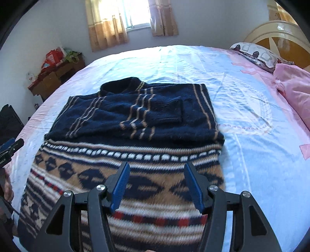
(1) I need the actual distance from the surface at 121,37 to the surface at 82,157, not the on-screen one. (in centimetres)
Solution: 199.5 cm
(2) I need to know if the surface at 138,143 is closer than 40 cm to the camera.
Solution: yes
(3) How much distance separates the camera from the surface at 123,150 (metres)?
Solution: 0.185 m
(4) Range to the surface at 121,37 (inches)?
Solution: 53.4 in
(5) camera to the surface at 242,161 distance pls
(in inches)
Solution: 5.6 in
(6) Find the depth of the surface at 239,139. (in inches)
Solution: 6.8 in
